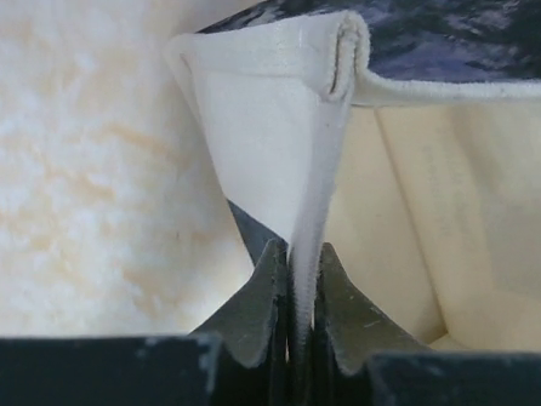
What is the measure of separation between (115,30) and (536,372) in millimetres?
402

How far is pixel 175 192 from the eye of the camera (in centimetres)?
40.1

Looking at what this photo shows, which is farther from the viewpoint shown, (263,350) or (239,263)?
(239,263)

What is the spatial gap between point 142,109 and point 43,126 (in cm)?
7.7

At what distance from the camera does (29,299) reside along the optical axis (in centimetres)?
40.0

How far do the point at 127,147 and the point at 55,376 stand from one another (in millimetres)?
376

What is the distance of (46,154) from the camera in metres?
0.385

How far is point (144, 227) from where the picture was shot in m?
0.402

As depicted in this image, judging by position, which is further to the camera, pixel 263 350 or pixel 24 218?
pixel 24 218

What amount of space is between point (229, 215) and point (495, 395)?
382 millimetres

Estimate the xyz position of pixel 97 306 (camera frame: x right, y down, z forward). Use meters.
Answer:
(-0.144, 0.086, 0.407)

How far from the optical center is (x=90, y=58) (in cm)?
37.9

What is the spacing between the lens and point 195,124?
39.5cm

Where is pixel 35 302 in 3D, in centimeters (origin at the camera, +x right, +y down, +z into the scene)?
(-19.2, 8.1, 40.1)

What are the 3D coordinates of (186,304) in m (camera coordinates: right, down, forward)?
(-0.072, 0.088, 0.416)

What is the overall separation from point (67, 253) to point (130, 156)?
3.73 inches

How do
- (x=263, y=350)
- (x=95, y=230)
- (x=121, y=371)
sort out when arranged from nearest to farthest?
(x=121, y=371) → (x=263, y=350) → (x=95, y=230)

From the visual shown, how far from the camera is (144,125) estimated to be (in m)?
0.391

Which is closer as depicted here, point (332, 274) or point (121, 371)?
point (121, 371)

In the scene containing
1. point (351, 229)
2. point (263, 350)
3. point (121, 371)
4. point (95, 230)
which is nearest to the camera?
point (121, 371)

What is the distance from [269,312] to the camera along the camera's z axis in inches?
3.67

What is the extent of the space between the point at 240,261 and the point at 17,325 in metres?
0.189

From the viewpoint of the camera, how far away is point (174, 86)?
15.30 inches
